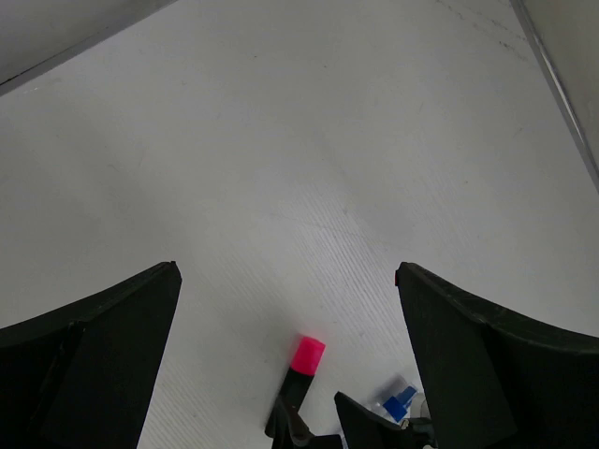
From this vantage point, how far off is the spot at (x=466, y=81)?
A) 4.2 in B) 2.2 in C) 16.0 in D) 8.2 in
C
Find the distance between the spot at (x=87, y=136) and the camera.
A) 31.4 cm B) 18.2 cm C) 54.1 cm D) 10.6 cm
A
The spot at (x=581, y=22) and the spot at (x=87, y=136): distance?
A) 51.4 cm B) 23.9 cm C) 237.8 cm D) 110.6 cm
A
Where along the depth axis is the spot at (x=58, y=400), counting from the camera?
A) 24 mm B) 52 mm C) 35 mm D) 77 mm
D
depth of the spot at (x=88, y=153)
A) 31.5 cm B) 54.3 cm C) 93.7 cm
A
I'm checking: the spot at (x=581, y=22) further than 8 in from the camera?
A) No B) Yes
B
